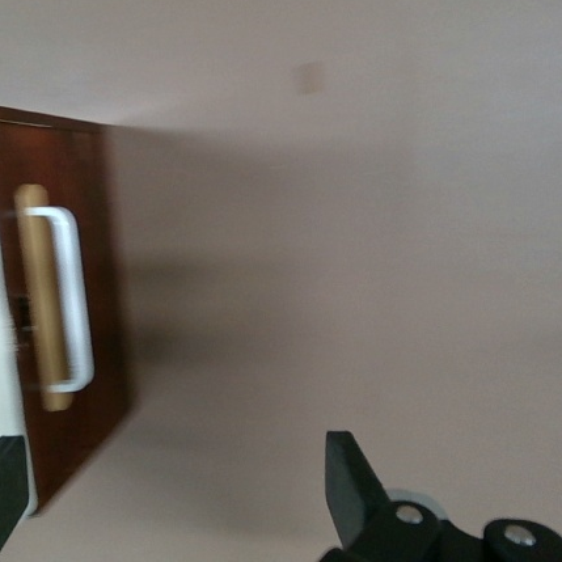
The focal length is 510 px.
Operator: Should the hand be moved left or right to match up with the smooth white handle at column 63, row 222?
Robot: Left.
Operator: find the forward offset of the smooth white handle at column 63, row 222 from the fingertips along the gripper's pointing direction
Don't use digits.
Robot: Twenty-eight centimetres.
